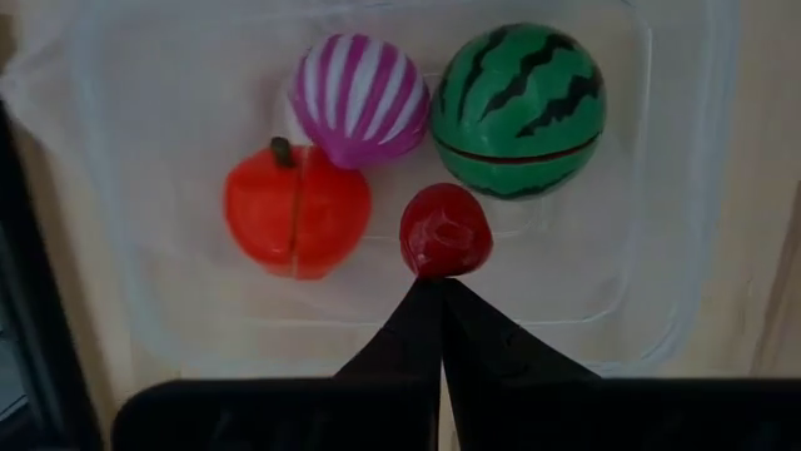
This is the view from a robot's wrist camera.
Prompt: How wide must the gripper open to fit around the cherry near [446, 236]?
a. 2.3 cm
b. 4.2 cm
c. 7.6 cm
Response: a

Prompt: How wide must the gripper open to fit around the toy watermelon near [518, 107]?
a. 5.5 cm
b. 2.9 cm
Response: a

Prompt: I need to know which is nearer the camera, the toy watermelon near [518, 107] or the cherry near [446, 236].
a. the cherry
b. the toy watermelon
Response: a

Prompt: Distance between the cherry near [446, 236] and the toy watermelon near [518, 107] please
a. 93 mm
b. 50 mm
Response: b

